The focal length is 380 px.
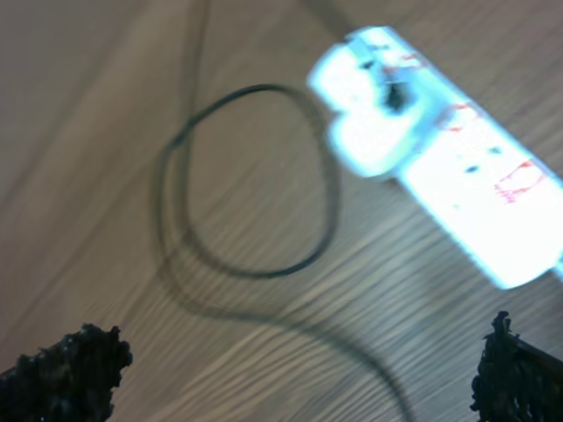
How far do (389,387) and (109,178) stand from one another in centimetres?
37.0

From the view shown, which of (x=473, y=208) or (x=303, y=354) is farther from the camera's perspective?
(x=303, y=354)

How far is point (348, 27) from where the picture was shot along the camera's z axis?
31.4 cm

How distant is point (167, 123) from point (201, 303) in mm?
192

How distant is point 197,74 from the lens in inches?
15.60

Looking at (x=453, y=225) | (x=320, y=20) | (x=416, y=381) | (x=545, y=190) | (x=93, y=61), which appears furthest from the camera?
(x=93, y=61)

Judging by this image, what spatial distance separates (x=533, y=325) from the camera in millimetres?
232

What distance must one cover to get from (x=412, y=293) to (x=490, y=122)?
0.13m

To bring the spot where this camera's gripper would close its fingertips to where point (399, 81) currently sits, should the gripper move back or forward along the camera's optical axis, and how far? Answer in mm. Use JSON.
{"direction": "forward", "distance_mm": 134}

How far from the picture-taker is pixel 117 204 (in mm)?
441

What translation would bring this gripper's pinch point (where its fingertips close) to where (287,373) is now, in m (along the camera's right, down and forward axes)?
(0.001, 0.101, 0.222)

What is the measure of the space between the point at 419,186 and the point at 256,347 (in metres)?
0.20

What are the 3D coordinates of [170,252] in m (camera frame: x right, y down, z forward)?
(-0.112, 0.042, 0.393)

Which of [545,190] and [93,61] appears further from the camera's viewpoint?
[93,61]

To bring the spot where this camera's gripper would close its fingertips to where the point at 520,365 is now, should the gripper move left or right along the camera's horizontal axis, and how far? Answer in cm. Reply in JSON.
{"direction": "right", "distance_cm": 4.5}

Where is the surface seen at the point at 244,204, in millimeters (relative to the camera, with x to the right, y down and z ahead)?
(-33, -6, 352)

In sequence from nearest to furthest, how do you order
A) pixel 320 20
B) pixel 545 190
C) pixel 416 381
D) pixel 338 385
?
pixel 545 190 → pixel 416 381 → pixel 338 385 → pixel 320 20

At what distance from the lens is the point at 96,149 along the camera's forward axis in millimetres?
468

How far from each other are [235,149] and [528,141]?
24.0 centimetres

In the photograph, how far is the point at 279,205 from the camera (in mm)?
333

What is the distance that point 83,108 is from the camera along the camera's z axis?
48.9cm

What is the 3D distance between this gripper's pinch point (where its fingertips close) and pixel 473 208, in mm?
185

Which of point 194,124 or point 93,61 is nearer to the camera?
point 194,124

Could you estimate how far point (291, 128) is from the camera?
0.33m

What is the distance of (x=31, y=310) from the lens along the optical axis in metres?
0.51

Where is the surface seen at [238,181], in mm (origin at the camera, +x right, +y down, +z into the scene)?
(-39, -28, 358)

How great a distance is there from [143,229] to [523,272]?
353 mm
